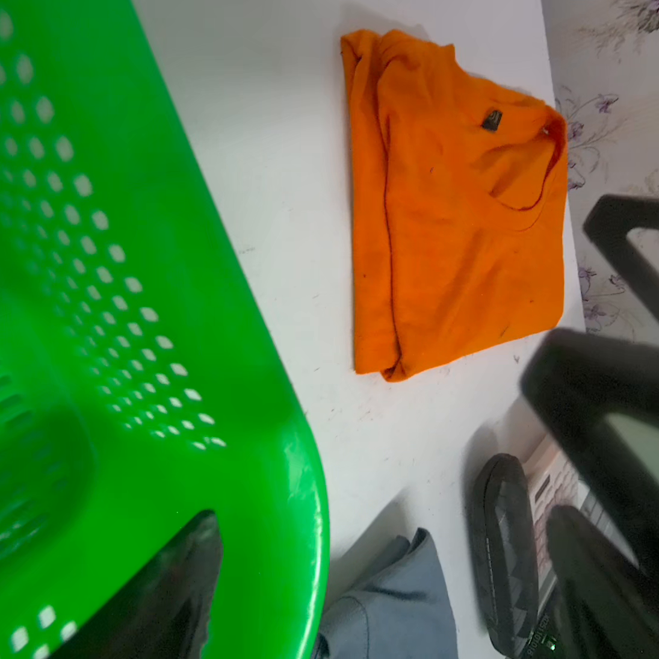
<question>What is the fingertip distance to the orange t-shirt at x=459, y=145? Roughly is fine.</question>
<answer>Roughly 26 cm.</answer>
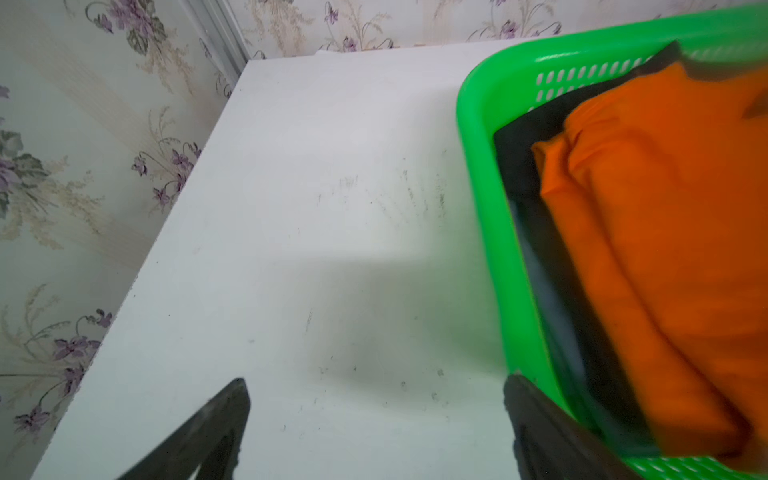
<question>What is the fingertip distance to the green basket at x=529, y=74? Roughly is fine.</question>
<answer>Roughly 22 cm.</answer>
